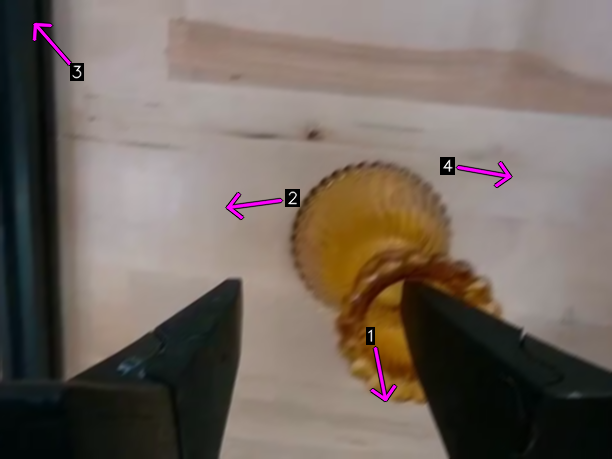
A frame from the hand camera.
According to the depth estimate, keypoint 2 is 7 inches from the camera.
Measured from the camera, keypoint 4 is 7 inches away.
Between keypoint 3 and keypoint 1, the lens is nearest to keypoint 3.
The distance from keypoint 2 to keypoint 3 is 4 inches.
